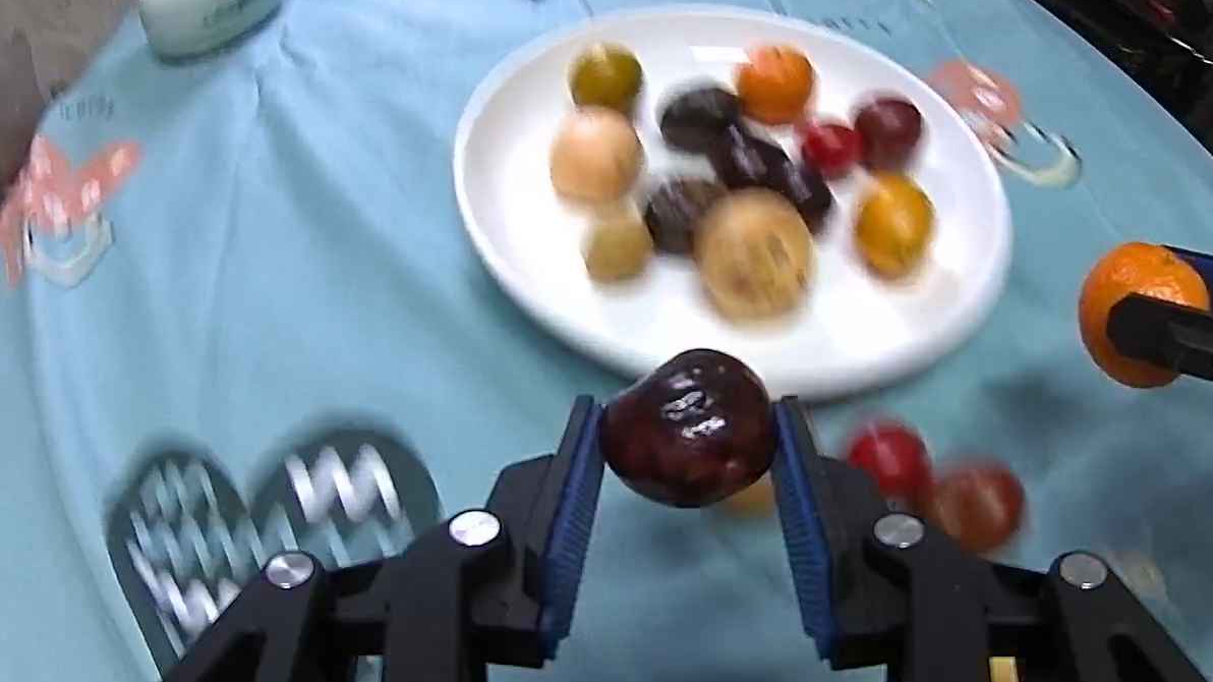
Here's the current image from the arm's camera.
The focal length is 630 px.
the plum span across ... 0.03 meters
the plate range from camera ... 0.20 meters
